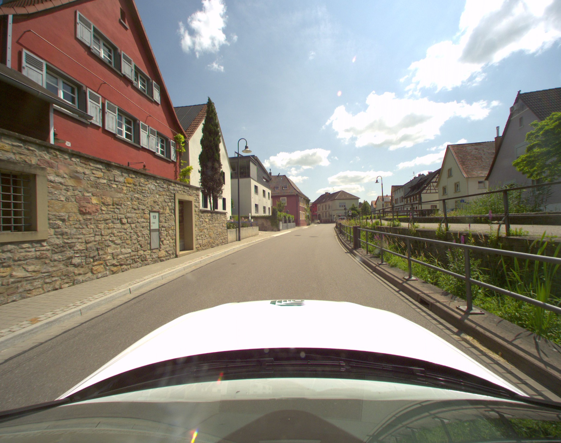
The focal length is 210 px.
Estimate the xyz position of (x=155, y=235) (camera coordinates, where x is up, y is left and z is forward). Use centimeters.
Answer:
(-51, 431, 703)

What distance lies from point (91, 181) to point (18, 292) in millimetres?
2523

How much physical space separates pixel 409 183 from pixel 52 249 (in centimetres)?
6842

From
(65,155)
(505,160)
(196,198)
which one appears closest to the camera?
(65,155)

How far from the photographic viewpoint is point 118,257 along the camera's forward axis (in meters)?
5.62

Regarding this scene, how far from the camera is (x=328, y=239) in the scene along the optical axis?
15.7 m

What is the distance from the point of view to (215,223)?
11396 mm

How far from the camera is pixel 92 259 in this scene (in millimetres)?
4953

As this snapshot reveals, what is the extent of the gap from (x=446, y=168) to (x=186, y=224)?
42.6 metres

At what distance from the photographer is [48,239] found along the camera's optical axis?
413cm

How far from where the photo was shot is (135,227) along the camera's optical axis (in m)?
6.24

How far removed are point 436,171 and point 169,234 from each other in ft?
189

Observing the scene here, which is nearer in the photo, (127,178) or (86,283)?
(86,283)

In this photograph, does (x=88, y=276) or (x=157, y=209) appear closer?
(x=88, y=276)

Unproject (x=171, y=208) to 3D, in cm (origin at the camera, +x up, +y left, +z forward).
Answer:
(44, 417, 775)

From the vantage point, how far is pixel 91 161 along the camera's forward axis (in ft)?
16.4

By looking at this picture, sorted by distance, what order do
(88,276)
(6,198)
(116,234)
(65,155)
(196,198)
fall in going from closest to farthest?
(6,198)
(65,155)
(88,276)
(116,234)
(196,198)

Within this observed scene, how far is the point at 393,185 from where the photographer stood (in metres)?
75.0

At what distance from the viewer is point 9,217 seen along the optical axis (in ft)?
12.1

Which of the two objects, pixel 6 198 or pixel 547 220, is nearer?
pixel 6 198

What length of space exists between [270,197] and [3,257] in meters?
38.3

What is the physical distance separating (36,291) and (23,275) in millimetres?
356

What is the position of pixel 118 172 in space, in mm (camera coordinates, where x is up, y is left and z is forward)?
(1267, 4493, 5700)
